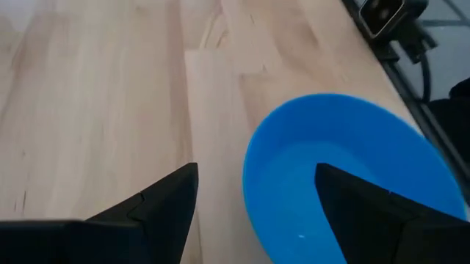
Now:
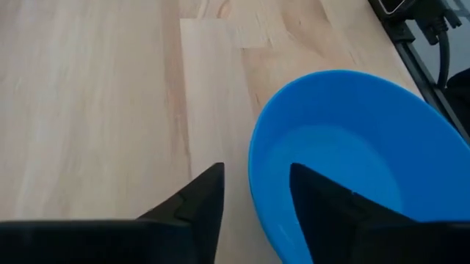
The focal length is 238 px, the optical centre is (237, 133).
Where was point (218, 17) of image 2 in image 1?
[218, 47]
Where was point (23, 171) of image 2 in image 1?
[52, 188]
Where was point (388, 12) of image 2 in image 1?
[373, 35]
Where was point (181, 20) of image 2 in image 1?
[186, 51]
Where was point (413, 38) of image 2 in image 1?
[398, 57]
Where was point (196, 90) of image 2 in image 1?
[199, 113]
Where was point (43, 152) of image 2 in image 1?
[68, 171]
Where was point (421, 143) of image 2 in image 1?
[400, 155]
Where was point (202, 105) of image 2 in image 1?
[204, 127]
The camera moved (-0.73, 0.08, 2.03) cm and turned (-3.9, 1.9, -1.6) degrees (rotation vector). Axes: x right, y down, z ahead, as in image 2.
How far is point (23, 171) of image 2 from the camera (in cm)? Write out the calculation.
Match in image 1: (52, 188)
Lens distortion: small
With the camera's turn undone = (52, 188) rotated by (3.9, -1.9, 1.6) degrees = (40, 167)
Shift in x = 40 - 23 = 17 px
Pixels from centre = 40 - 237 = -197 px
Depth = (focal length * move right - pixels from centre * move ahead) / shift = (238 * (-0.73) - (-197) * 2.03) / 17 = (-173.74 - (-399.91)) / 17 = 226.17 / 17 = 13.3 cm
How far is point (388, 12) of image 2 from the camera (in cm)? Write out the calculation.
Match in image 1: (373, 35)
Lens distortion: small
With the camera's turn undone = (373, 35) rotated by (3.9, -1.9, 1.6) degrees = (370, 21)
Shift in x = 370 - 388 = -18 px
Pixels from centre = 370 - 237 = 133 px
Depth = (focal length * move right - pixels from centre * move ahead) / shift = (238 * (-0.73) - 133 * 2.03) / (-18) = (-173.74 - 269.99) / (-18) = -443.73 / (-18) = 24.7 cm
